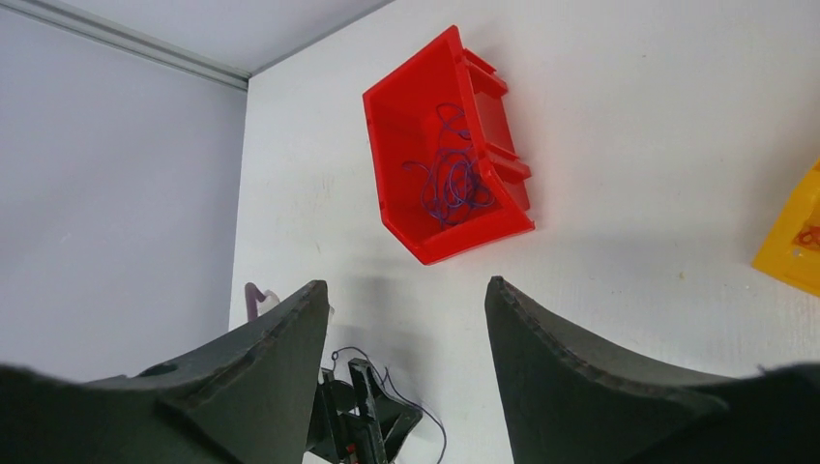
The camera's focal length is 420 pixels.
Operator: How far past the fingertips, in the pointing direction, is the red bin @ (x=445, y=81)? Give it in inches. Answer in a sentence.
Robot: Along the tool axis, the red bin @ (x=445, y=81) sits beyond the tool tip by 12 inches.
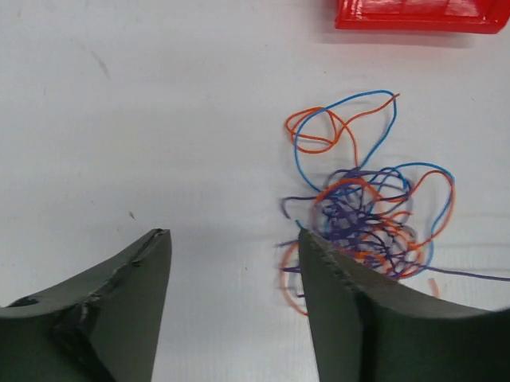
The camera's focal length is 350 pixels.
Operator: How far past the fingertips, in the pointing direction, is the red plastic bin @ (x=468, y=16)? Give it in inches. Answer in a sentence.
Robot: Along the tool axis, the red plastic bin @ (x=468, y=16) sits beyond the tool tip by 7 inches.
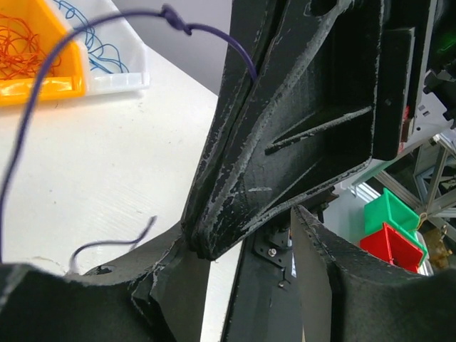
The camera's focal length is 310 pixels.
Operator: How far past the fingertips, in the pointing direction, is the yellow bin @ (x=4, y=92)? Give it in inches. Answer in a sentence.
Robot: Along the tool axis, the yellow bin @ (x=4, y=92) sits beyond the tool tip by 9 inches.
